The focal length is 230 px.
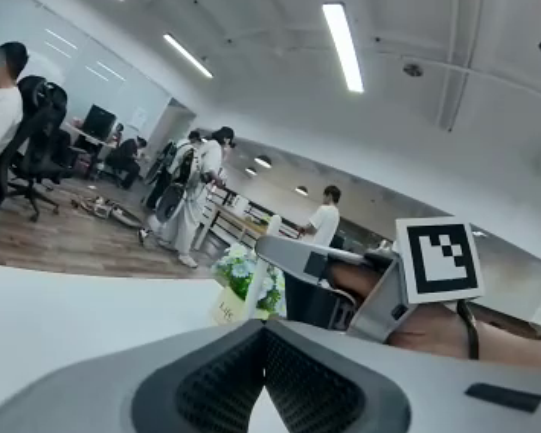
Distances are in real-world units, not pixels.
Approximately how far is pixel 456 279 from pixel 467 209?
3701mm

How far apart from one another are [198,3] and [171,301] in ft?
15.866

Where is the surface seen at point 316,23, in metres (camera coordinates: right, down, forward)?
(0.694, -2.806, 2.715)

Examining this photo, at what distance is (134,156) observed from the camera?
162.23 inches

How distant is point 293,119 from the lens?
4.278 meters

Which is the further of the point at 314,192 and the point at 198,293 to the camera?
the point at 314,192

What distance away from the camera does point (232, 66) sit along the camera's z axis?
4727mm

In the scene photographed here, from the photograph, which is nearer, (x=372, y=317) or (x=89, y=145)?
(x=372, y=317)

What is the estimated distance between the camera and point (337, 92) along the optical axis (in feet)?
12.804

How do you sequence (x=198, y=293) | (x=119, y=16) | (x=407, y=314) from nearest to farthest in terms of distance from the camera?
(x=407, y=314), (x=198, y=293), (x=119, y=16)

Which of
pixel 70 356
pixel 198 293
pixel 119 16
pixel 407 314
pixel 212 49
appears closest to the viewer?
pixel 407 314

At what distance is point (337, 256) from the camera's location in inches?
7.42

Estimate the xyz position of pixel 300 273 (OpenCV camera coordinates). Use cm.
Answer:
(2.6, 5.0, 19.5)

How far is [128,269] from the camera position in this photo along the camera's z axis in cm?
177.5

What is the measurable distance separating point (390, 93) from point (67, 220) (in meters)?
4.638

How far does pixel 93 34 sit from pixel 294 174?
202.18 inches

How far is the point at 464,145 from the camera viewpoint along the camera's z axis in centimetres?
282.7

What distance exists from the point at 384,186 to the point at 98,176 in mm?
5011

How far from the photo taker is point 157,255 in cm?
233.8

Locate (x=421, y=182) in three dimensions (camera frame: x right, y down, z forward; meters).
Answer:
(2.262, -0.500, 3.087)

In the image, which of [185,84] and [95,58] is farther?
[185,84]

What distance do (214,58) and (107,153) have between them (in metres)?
3.195

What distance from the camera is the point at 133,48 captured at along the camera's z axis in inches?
136.32
